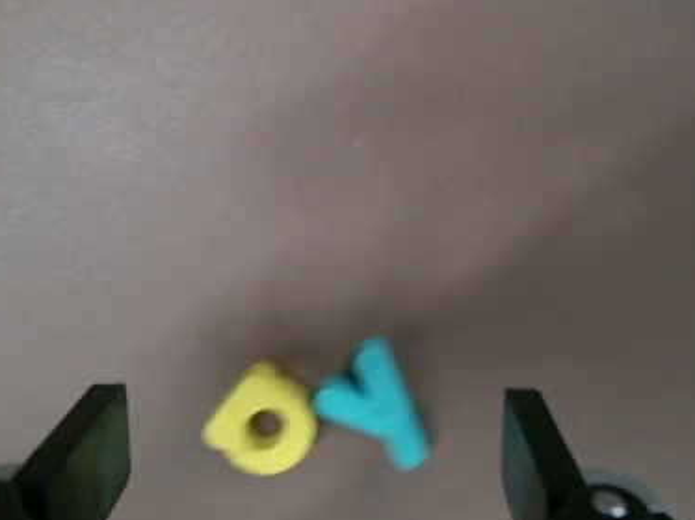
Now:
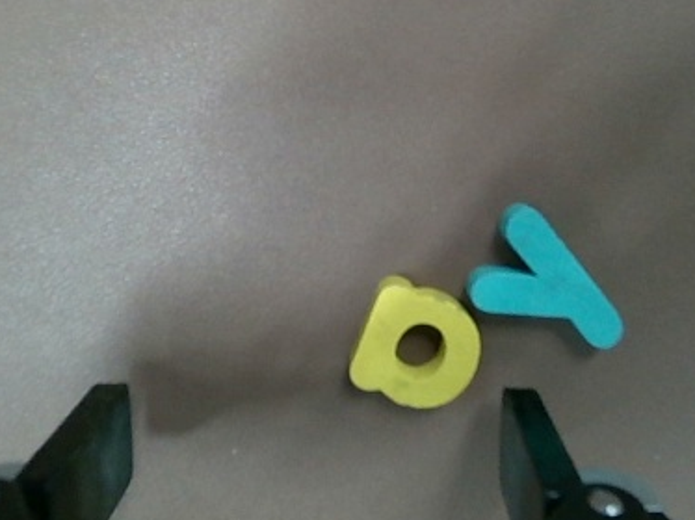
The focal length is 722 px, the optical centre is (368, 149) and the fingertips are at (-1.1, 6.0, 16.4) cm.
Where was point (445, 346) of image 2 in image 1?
[283, 432]
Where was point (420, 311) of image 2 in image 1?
[274, 399]
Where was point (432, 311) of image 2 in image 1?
[283, 401]
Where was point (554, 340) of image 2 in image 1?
[372, 451]
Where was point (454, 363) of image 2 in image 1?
[286, 447]
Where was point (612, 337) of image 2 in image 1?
[413, 461]
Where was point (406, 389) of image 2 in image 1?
[241, 455]
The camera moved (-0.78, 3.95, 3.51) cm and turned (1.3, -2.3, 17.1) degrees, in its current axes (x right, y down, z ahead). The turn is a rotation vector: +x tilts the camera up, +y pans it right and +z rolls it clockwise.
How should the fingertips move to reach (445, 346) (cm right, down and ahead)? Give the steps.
Same point in image 1: (283, 432)
Lens distortion: small
Corrected for the turn = (283, 432) rotated by (-1.3, 2.3, -17.1) degrees = (401, 459)
Parallax in y = 459 − 346 = 113 px
Pixels from centre = 459 − 149 = 310 px
Depth = (focal length × move down − pixels from centre × move ahead) / parallax = (722 × 3.95 − 310 × 3.51) / 113 = (2851.9 − 1088.1) / 113 = 1763.8 / 113 = 15.6 cm
Right of the camera = (x − centre x) × depth / focal length = (445 − 368) × 15.6 / 722 = 1.7 cm
Down from the camera = (y − centre y) × depth / focal length = (346 − 149) × 15.6 / 722 = 4.3 cm
From the fingertips = (right, down, depth) − fingertips = (1.7, 4.3, 15.6) − (-1.1, 6.0, 16.4) = (2.8, -1.7, -0.8) cm
Between the fingers? maybe
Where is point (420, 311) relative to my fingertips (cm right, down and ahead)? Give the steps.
Same point in image 1: (274, 399)
Lens distortion: small
Corrected for the turn = (274, 399) rotated by (-1.3, 2.3, -17.1) degrees = (383, 429)
Parallax in y = 429 − 311 = 118 px
Pixels from centre = 429 − 149 = 280 px
Depth = (focal length × move down − pixels from centre × move ahead) / parallax = (722 × 3.95 − 280 × 3.51) / 118 = (2851.9 − 982.8) / 118 = 1869.1 / 118 = 15.8 cm
Right of the camera = (x − centre x) × depth / focal length = (420 − 368) × 15.8 / 722 = 1.1 cm
Down from the camera = (y − centre y) × depth / focal length = (311 − 149) × 15.8 / 722 = 3.5 cm
From the fingertips = (right, down, depth) − fingertips = (1.1, 3.5, 15.8) − (-1.1, 6.0, 16.4) = (2.2, -2.5, -0.6) cm
Between the fingers? no
